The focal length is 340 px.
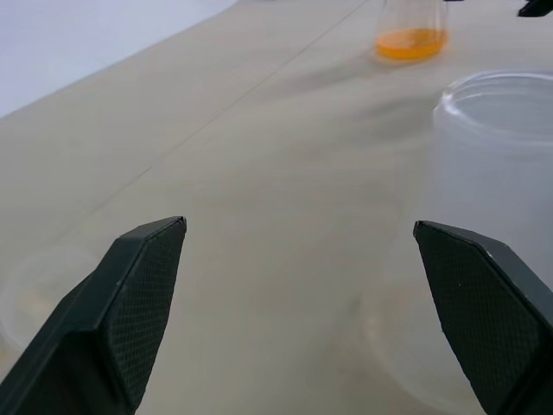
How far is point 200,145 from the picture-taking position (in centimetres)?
35.0

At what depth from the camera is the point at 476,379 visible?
0.232ft

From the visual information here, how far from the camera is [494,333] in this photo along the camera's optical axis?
0.216ft

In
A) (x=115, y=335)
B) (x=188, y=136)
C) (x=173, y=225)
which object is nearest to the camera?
(x=115, y=335)

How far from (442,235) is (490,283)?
0.066ft

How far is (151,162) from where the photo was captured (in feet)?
1.111

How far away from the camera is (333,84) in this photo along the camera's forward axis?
0.402 meters

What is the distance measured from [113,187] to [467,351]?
31.6 centimetres

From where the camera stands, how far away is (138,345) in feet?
0.218

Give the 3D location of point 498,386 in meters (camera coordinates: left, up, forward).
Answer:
(-0.043, -0.034, 0.064)

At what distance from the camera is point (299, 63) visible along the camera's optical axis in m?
0.467

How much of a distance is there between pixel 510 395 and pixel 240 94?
412 millimetres

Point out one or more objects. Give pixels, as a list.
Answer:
- bottle (492,173)

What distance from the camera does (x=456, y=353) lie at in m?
0.079

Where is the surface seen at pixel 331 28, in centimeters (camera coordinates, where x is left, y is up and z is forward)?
(-8.9, 29.0, 54.5)

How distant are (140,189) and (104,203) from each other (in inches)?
1.31

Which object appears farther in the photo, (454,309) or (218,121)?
(218,121)
